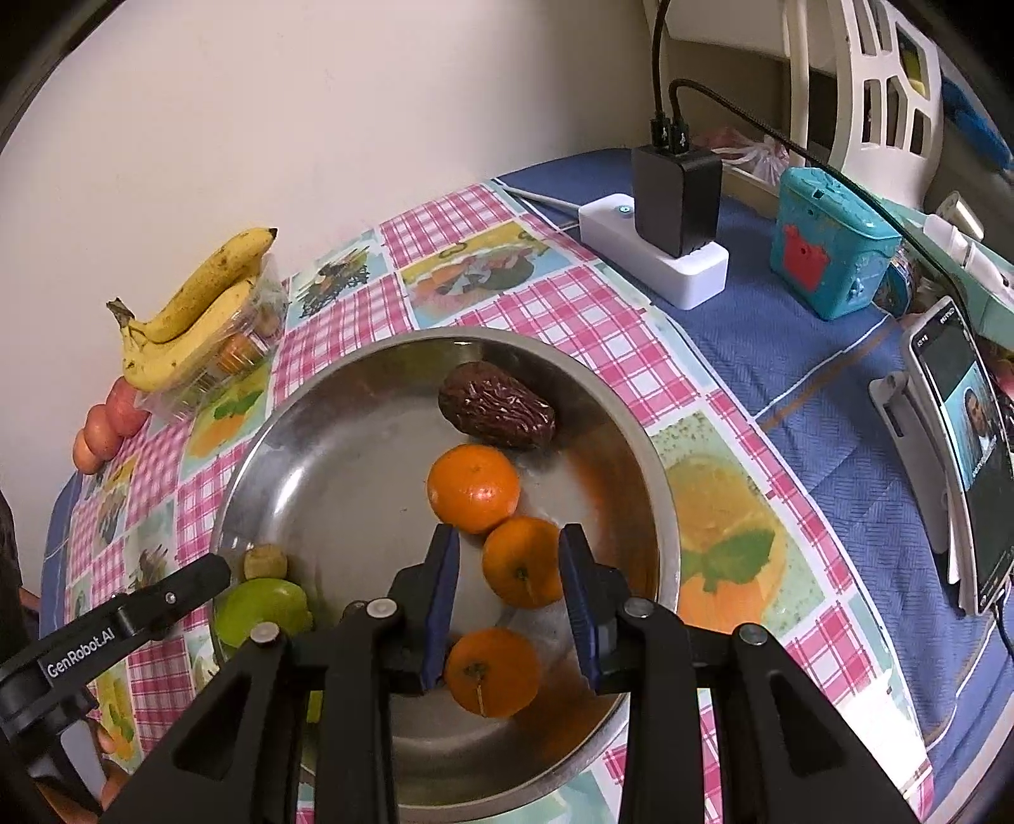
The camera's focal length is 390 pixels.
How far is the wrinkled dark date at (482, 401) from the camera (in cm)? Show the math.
Real size ≈ 5.7 cm
Opposite edges: (446, 376), (545, 445)
Size in the image = √((545 − 446)² + (445 − 376)²) = 121 px
Distance = focal length × real size / size in the image = 390 × 5.7 / 121 = 18.4 cm
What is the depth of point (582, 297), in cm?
22.8
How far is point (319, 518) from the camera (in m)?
0.201
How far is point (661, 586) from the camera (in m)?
0.116
